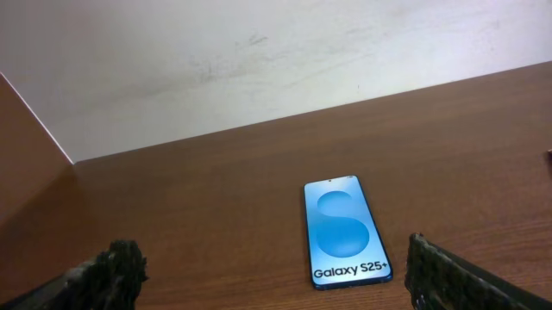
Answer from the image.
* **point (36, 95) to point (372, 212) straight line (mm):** 722
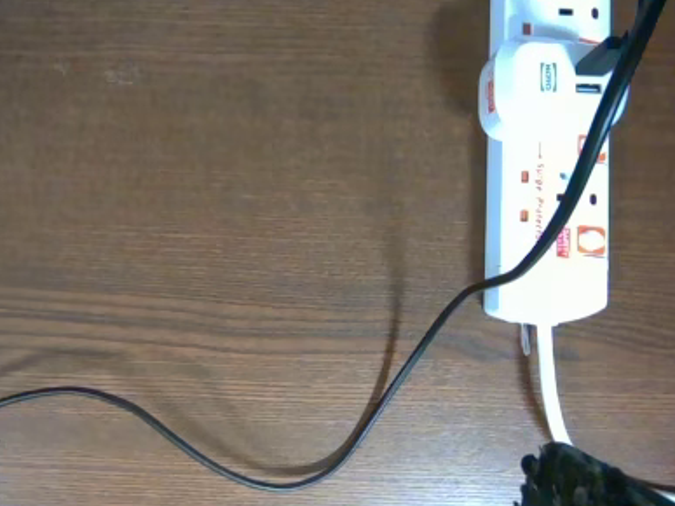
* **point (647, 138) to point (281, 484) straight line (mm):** 310
